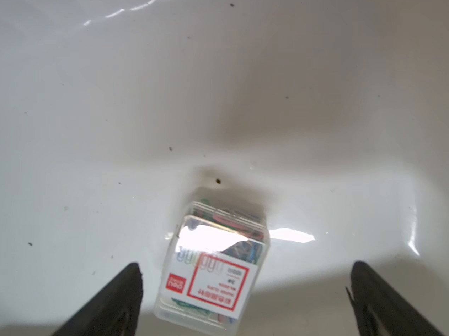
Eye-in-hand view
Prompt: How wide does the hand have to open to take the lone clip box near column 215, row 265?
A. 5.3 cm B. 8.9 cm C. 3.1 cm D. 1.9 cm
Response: A

